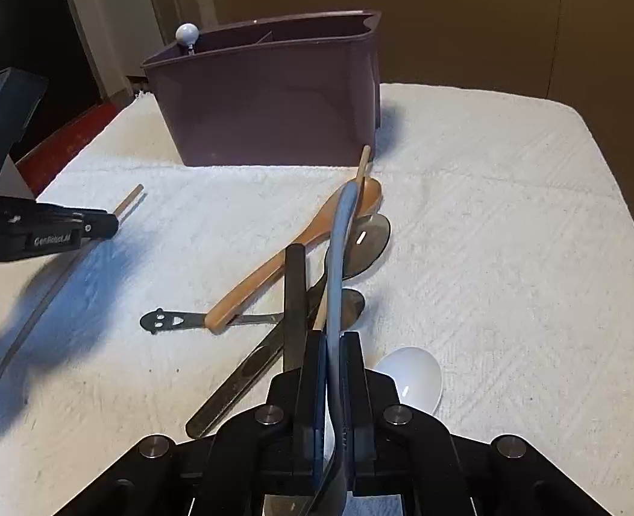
Query: how far away is the gray spatula at <338, 235> from the camera in this shot
[a] 94 millimeters [b] 155 millimeters [c] 254 millimeters
Result: b
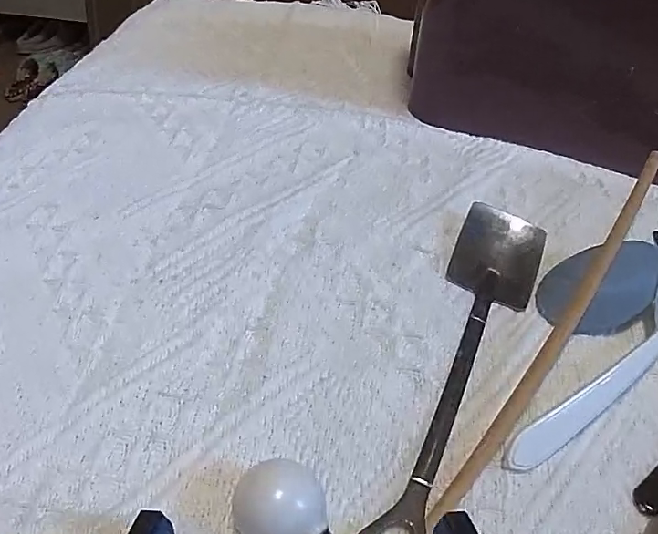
Query: how far away is pixel <474, 164> from the camera in this shot
[a] 251 millimeters [b] 158 millimeters
Result: a
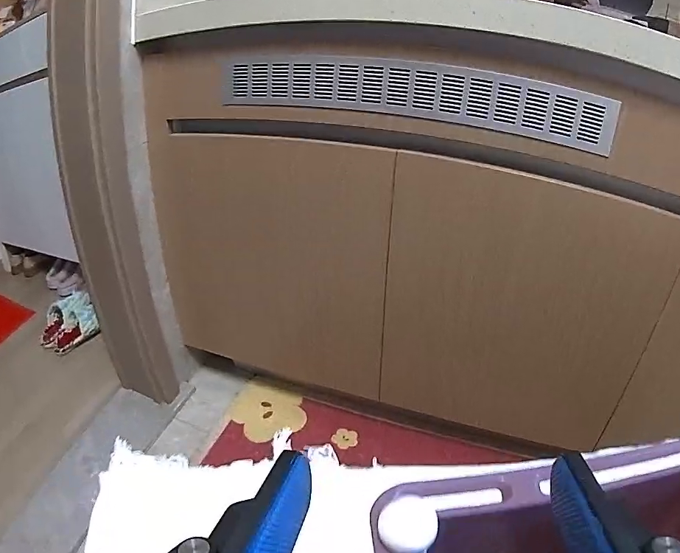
Query: how far away is the countertop at <435, 16> from the camera in this shot
[a] 978 millimeters [b] 259 millimeters [c] 133 millimeters [d] 503 millimeters
Result: d
